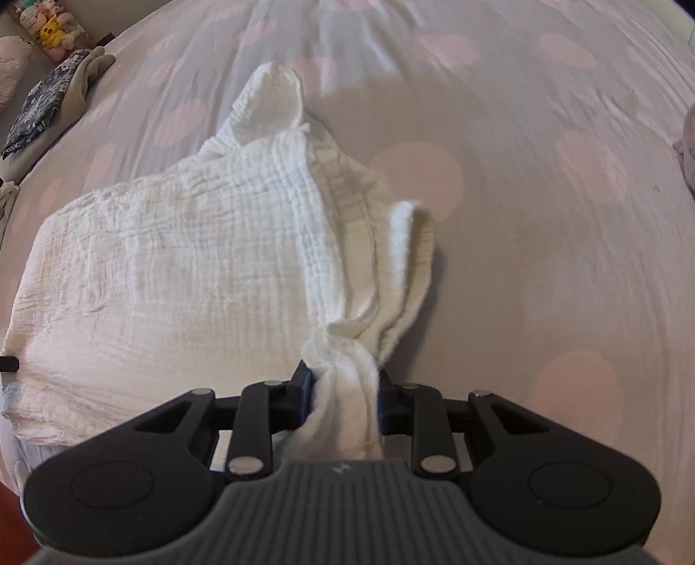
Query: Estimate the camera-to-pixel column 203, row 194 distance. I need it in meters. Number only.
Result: 0.193
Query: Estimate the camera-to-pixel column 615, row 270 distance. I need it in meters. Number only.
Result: 0.161
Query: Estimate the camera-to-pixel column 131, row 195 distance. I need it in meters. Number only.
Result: 0.216
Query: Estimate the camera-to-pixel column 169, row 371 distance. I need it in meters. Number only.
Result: 0.175
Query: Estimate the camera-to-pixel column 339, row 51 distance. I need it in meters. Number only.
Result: 0.286
